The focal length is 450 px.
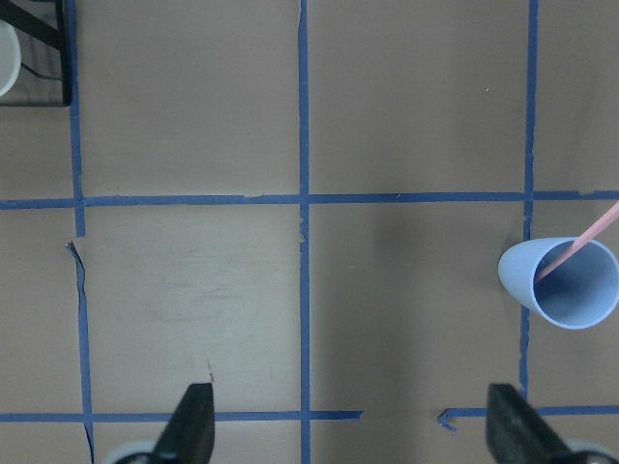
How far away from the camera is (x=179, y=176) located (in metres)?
0.473

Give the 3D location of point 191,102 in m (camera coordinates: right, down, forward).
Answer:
(-0.128, -0.134, 0.468)

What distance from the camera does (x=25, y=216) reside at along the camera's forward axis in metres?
0.474

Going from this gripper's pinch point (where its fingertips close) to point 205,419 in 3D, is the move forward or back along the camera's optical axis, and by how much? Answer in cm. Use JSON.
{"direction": "back", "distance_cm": 2.7}

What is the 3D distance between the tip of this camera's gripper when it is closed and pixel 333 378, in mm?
345

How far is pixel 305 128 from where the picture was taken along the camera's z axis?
47.1 cm

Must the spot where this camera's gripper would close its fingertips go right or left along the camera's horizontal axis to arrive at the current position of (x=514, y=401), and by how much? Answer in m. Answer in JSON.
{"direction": "right", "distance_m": 0.046}

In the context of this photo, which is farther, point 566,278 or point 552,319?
point 566,278

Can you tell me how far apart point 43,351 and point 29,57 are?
310 millimetres

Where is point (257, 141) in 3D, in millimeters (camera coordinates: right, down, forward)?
(-59, -95, 471)

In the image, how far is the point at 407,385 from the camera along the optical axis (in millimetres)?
491

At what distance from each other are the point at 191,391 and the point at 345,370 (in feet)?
1.222

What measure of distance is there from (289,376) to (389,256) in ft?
0.558

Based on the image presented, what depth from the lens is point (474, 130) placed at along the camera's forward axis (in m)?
0.472

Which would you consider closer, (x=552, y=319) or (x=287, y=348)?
(x=552, y=319)

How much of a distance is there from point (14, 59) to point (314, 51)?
277 mm

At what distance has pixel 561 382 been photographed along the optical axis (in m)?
0.493

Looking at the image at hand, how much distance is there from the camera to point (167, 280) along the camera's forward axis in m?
0.481

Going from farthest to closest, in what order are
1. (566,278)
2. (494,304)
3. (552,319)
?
(494,304)
(566,278)
(552,319)

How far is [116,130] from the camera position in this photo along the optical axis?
469 millimetres

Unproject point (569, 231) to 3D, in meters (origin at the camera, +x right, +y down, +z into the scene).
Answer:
(0.275, 0.000, 0.481)

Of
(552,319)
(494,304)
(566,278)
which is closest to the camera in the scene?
(552,319)

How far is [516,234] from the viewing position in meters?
0.481

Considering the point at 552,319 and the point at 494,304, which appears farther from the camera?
the point at 494,304

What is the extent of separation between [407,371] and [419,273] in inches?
4.31

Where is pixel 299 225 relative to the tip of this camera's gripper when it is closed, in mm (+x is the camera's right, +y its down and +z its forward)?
(-27, -64, 317)

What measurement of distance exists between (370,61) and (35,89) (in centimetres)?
34.9
